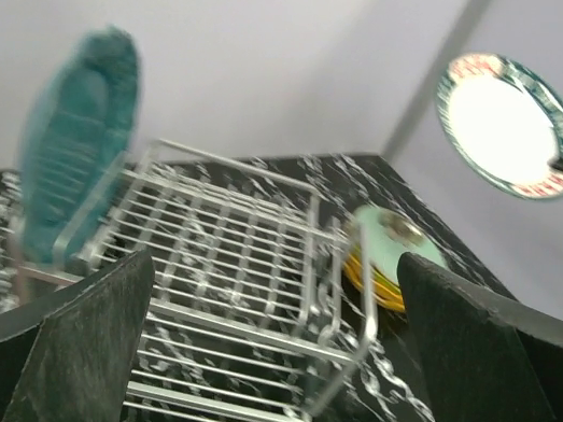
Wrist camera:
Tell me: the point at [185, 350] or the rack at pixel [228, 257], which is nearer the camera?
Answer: point at [185, 350]
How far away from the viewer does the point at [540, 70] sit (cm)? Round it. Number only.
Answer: 79
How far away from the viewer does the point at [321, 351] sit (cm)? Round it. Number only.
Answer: 36
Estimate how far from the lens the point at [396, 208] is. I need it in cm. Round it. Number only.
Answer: 95
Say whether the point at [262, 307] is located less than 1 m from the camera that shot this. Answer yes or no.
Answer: yes
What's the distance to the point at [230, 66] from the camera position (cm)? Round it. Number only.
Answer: 73
